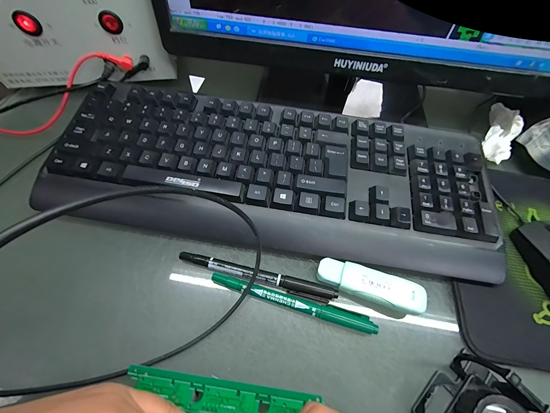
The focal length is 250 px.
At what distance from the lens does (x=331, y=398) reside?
179 mm

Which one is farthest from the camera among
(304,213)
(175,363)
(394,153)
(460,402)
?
(394,153)

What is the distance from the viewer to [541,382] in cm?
19.2

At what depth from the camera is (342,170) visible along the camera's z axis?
0.24m

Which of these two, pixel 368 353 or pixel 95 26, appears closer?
pixel 368 353

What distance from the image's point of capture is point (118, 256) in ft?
0.74

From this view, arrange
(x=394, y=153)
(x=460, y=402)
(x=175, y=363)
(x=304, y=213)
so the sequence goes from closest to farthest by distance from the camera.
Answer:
(x=460, y=402), (x=175, y=363), (x=304, y=213), (x=394, y=153)

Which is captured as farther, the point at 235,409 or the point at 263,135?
the point at 263,135

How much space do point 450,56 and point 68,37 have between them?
1.348 ft

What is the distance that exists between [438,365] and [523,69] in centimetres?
30.4

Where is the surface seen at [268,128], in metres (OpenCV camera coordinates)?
(-0.007, -0.081, 0.256)

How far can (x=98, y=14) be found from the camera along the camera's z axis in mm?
262

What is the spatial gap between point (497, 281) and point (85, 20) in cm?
48.2

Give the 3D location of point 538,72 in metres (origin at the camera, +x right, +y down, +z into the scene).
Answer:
(0.273, -0.139, 0.256)

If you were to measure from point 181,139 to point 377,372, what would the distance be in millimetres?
267

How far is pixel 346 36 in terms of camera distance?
0.25 m

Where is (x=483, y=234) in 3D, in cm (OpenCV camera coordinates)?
(18.8, 2.5, 22.2)

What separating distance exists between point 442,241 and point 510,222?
0.354 feet

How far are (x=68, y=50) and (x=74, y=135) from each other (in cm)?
12.2

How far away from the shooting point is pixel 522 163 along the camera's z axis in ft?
1.01

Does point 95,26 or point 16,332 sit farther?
point 95,26

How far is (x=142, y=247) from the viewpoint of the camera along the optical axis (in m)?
0.23

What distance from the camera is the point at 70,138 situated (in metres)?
0.24
